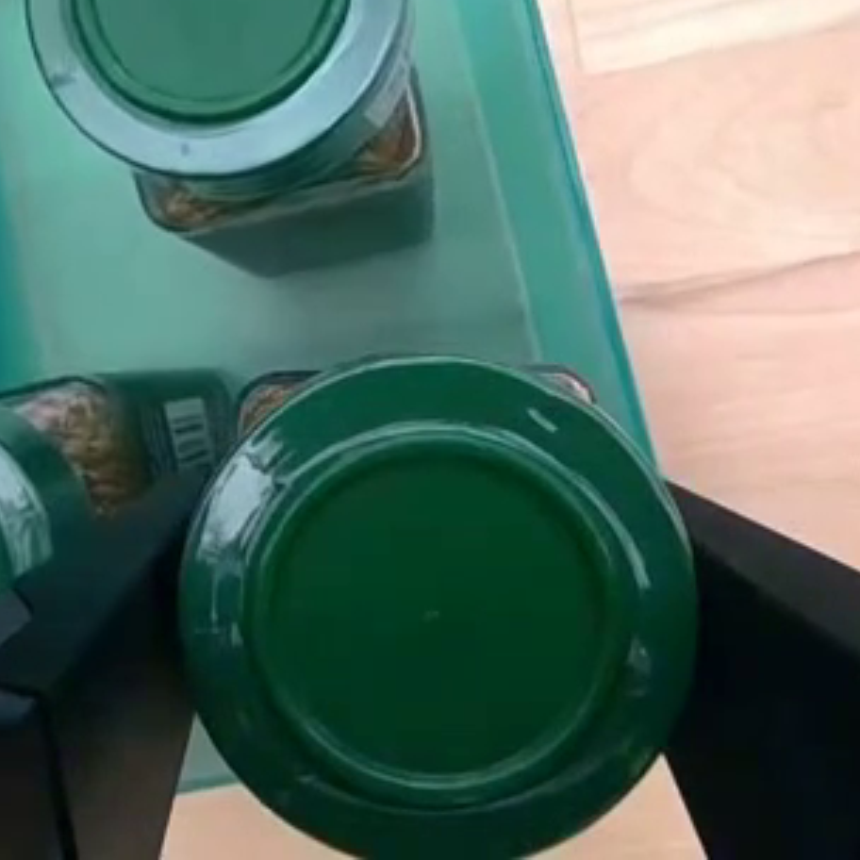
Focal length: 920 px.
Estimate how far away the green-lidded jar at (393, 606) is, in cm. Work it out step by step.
True size ~ 4.4 cm
Edges: (182, 606), (694, 606)
Size in the image = 694 - 182 = 512 px
Distance = focal length * true size / size in the image = 920 * 4.4 / 512 = 7.9 cm
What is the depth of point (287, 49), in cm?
9.9
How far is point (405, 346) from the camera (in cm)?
20.6
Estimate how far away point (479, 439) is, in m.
0.08
